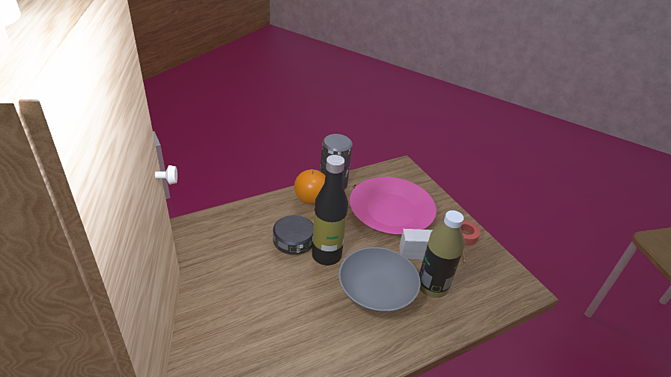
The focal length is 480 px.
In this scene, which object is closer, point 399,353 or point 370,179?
point 399,353

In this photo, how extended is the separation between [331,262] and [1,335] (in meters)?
0.556

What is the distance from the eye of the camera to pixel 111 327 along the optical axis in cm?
50.7

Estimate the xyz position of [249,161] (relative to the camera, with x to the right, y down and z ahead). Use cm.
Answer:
(-47.3, -15.1, 267.5)

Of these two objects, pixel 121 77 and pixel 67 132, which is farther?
pixel 121 77

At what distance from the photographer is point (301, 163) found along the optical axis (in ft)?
8.842

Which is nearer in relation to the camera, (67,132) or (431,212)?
(67,132)

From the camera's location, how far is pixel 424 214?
3.473 feet

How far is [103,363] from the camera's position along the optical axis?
0.537 m

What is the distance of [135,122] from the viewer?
0.591 meters

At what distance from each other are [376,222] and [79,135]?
703mm

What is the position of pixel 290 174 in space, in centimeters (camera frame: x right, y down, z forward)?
(-24.4, -7.5, 260.9)

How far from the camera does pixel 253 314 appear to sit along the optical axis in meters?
0.839

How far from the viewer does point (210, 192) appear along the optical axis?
2447mm

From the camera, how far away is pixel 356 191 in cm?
109.1

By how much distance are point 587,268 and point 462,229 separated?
4.966ft

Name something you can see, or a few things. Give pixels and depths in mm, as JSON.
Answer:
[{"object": "can", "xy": [293, 235], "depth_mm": 946}, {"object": "bottle", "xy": [330, 215], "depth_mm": 854}, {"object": "bowl", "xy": [379, 280], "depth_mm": 915}]

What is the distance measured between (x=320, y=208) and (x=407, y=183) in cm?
33.6
